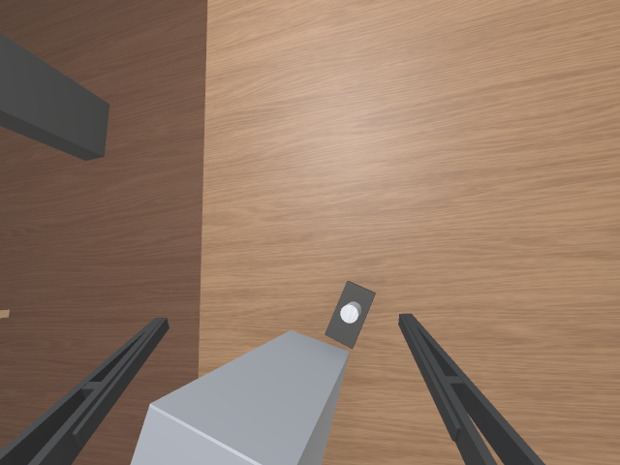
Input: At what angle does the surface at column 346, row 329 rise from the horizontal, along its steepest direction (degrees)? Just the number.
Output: 0
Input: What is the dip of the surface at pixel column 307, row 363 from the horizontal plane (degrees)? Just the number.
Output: 90
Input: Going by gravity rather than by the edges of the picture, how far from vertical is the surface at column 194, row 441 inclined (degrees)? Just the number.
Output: 90
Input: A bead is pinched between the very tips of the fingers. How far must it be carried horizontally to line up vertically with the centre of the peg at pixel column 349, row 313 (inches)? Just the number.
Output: 0.6
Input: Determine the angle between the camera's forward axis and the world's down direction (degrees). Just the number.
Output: 18
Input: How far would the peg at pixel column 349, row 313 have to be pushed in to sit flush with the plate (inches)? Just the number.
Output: 1.6
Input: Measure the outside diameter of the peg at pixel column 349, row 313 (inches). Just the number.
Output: 0.6
